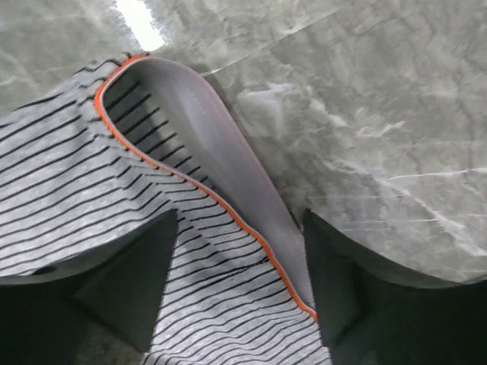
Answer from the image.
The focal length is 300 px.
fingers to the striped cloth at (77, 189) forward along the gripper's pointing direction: 0.010 m
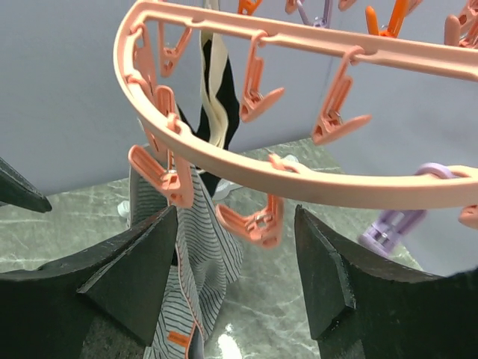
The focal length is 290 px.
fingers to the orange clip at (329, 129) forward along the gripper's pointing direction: 0.070 m
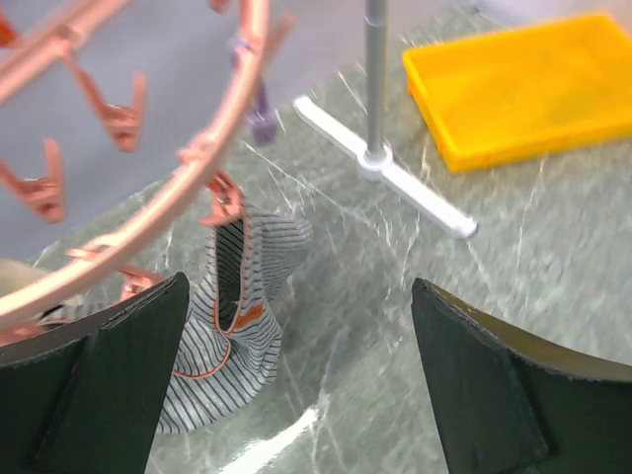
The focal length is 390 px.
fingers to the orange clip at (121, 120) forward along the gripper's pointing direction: 0.132 m
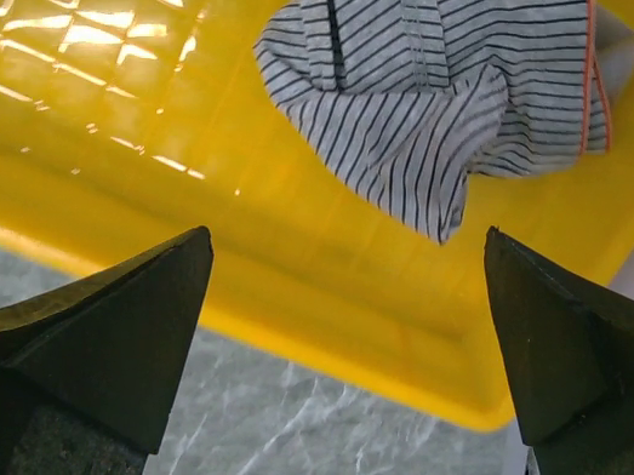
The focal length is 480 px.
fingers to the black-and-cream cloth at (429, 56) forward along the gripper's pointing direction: 0.099 m
